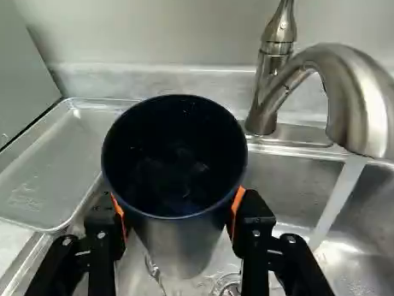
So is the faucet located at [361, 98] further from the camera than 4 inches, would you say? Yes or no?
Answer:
Yes.
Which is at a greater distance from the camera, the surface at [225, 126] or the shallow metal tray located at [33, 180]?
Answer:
The shallow metal tray located at [33, 180].
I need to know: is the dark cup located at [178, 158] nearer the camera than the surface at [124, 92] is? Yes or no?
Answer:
Yes.
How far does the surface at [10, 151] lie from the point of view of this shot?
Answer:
Approx. 14.6 inches.
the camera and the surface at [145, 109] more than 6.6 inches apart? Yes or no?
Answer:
No.
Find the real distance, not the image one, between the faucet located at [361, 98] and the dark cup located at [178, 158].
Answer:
Approx. 5.3 inches.
